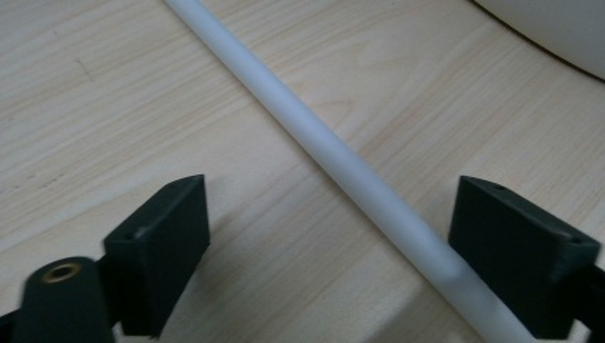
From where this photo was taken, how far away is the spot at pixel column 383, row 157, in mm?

118 mm

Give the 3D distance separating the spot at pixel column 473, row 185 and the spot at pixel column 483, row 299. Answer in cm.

3.0 cm

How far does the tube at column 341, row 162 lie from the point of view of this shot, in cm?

11.0 cm

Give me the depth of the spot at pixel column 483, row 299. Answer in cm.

7.9 cm

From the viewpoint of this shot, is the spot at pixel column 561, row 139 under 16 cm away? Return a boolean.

True

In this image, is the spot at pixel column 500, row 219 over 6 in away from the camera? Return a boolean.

False

